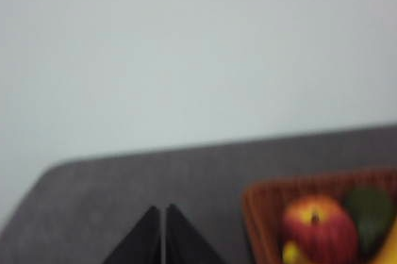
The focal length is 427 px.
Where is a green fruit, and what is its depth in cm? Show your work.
Pixel: (371, 214)
Opposite edges: (363, 187), (382, 243)
Span in pixels = sqrt((382 - 363)^2 + (243 - 187)^2) = 59 px
Real span ≈ 5.9 cm
Depth = focal length * real span / span in pixels = 427 * 5.9 / 59 = 42.7 cm
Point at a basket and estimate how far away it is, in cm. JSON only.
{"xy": [259, 237], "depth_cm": 39.8}
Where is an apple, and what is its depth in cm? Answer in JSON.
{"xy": [319, 229], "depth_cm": 37.6}
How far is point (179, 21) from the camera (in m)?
0.693
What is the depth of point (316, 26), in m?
0.695
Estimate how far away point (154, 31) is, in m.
0.699
